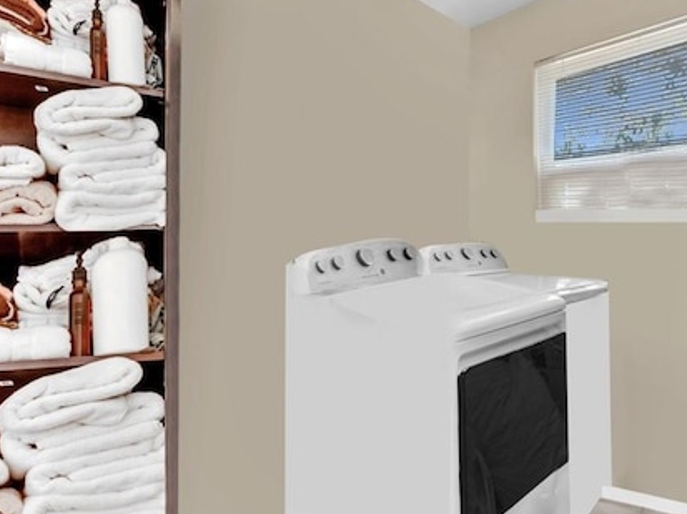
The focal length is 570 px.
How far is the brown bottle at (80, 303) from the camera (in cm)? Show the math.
Edge pixels: (78, 251), (81, 356)
Physical size ≈ 24.6 cm
Size in pixels = √((81 − 78)² + (356 − 251)²) = 105 px
Distance from the camera = focal length × physical size / size in pixels = 570 × 24.6 / 105 = 133.5 cm
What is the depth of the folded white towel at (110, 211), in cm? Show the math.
Edge pixels: (55, 211), (166, 210)
Physical size ≈ 26.4 cm
Size in pixels = √((166 − 55)² + (211 − 210)²) = 111 px
Distance from the camera = focal length × physical size / size in pixels = 570 × 26.4 / 111 = 135.6 cm
